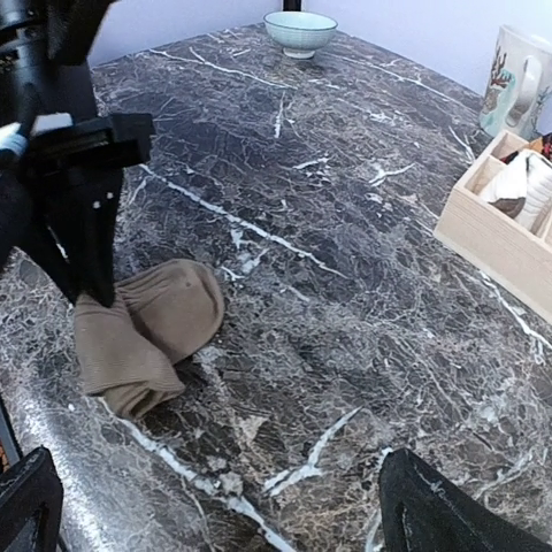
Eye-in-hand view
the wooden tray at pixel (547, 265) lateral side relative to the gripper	Right.
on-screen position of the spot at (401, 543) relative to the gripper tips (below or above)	Below.
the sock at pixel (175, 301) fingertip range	16.0 centimeters.
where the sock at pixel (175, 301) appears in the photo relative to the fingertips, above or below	Above.
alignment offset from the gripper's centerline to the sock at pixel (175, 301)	3.0 centimeters to the left, then 3.3 centimeters down.
